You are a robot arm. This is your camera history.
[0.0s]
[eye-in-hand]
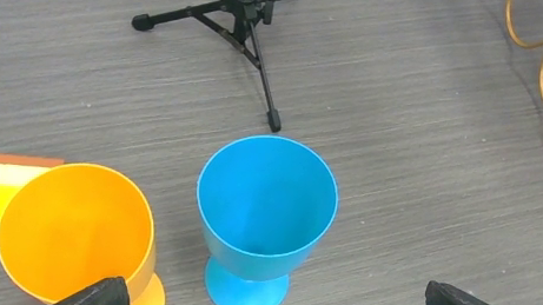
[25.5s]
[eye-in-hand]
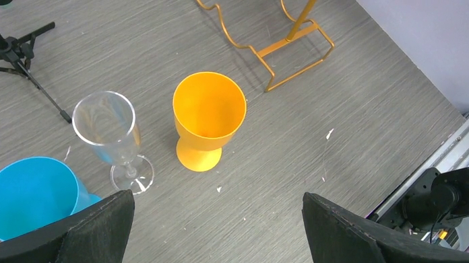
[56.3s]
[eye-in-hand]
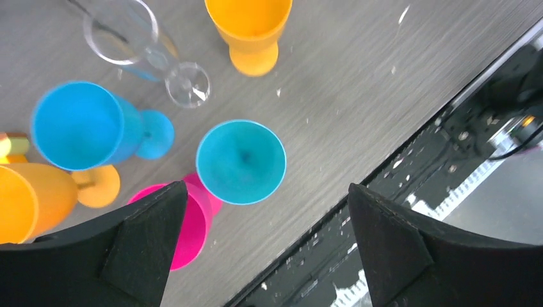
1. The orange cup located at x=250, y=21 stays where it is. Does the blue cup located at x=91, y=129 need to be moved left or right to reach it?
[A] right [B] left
[A] right
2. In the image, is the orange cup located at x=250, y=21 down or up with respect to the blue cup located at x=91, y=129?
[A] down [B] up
[B] up
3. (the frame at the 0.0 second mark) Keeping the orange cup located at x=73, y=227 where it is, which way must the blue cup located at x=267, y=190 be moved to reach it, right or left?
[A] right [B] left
[B] left
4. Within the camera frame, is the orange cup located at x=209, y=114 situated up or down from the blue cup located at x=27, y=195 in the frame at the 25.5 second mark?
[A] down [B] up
[B] up
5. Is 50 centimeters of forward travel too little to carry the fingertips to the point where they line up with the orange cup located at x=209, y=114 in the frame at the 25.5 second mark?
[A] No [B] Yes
[A] No
